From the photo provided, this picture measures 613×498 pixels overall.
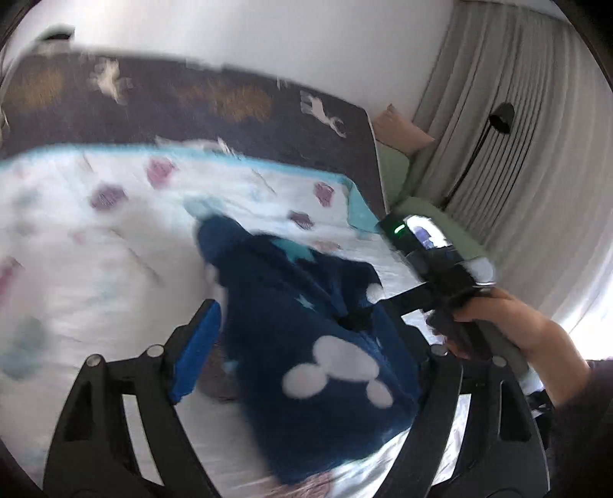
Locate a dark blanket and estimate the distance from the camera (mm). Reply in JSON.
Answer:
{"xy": [192, 100], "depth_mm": 694}

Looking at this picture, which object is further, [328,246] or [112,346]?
[328,246]

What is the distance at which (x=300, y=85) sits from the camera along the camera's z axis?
38.54 inches

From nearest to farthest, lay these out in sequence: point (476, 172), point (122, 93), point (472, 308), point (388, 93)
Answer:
point (472, 308) → point (122, 93) → point (476, 172) → point (388, 93)

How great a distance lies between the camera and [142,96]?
59.4 centimetres

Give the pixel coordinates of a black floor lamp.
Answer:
(498, 119)

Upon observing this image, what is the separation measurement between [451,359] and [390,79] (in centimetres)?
156.8

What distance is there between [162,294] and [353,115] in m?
1.23

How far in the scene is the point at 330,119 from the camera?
1.01 meters

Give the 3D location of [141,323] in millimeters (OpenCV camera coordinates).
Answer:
(-192, 97, 233)

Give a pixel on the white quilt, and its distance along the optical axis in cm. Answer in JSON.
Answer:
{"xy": [96, 249], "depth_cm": 30.0}

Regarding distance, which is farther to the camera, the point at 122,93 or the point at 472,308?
the point at 122,93

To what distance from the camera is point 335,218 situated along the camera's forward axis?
849 millimetres

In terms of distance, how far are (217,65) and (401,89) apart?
43.40 inches

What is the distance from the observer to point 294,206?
756mm

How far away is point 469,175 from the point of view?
100.8 centimetres

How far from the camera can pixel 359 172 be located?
3.359ft

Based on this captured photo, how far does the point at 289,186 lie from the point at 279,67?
2.246 feet

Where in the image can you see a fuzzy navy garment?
(307,345)

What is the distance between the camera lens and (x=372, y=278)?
28.6cm

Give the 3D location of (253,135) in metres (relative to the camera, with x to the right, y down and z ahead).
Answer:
(-0.159, -0.400, 0.790)
